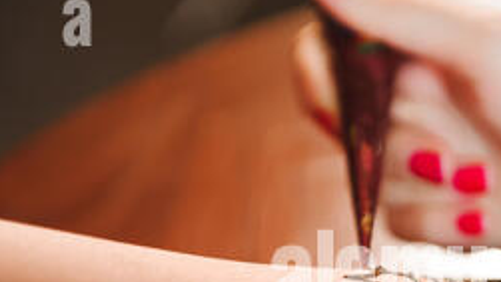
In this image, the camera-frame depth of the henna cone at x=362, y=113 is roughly 16 inches.
